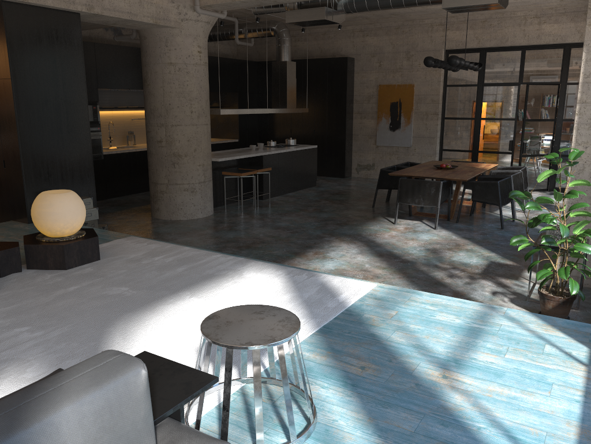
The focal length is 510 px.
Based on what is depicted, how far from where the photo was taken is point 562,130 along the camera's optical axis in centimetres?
1106

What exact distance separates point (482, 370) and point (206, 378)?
1.64 metres

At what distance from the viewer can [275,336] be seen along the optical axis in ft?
7.14

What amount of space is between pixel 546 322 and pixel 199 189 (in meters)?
6.23

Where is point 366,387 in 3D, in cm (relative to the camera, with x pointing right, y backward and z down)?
(37, -268, 86)

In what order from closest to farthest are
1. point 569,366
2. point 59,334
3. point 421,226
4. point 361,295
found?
point 569,366 → point 59,334 → point 361,295 → point 421,226

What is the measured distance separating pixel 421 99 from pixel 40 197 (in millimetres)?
9755

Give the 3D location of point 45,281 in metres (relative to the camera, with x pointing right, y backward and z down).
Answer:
(-2.07, -4.24, 0.49)

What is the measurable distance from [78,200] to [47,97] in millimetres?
2351

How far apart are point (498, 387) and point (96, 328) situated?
8.13 feet

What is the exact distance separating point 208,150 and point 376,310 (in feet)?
18.8

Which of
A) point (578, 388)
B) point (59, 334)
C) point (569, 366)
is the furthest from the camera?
point (59, 334)

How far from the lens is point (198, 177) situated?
28.1ft

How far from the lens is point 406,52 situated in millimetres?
12269

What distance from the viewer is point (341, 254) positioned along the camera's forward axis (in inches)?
260

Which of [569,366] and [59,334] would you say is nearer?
[569,366]

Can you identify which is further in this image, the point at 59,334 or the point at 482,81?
the point at 482,81

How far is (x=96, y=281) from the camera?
13.9 ft

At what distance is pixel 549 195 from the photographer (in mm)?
10848

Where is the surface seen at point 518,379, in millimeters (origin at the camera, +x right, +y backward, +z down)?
(1200, -2754, 846)

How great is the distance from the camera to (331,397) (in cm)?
258

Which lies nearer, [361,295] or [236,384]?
[236,384]

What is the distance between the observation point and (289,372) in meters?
2.82
